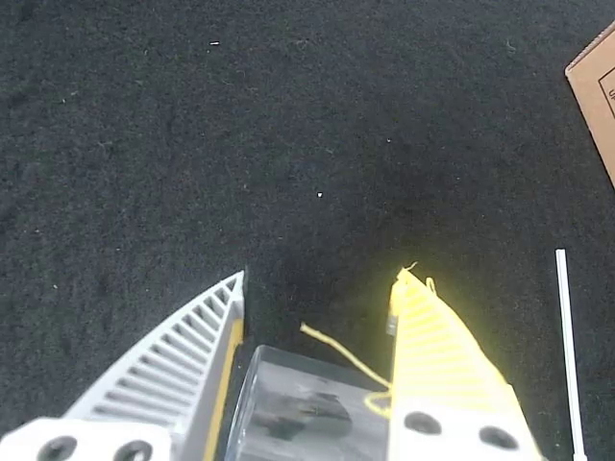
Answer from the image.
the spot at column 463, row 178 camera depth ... 8.7in.
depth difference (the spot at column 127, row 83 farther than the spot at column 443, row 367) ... 4.9in.
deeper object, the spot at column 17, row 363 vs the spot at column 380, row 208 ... The spot at column 380, row 208.
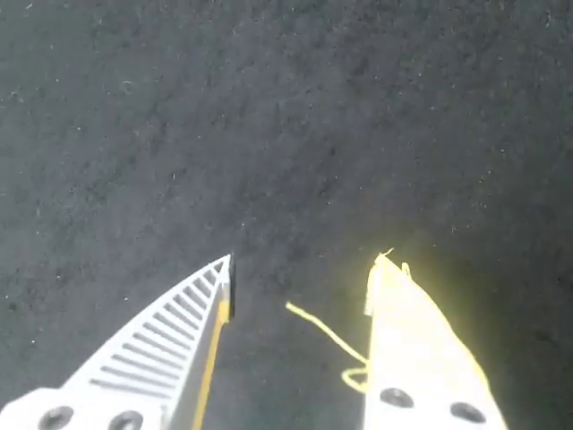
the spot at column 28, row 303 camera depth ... 9.2in.
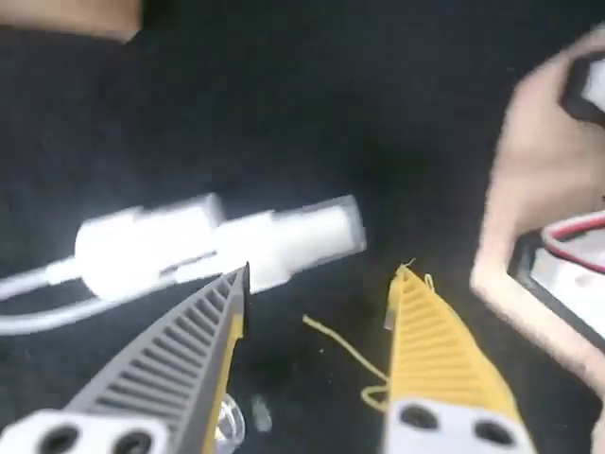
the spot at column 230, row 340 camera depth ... 4.5in.
